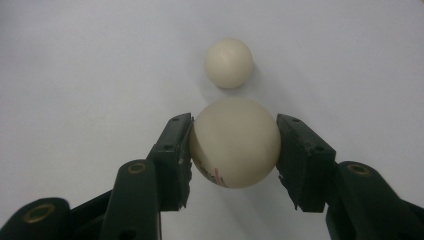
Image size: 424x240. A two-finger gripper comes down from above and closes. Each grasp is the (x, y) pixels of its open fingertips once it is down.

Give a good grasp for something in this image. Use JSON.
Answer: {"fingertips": [[192, 63], [261, 80]]}

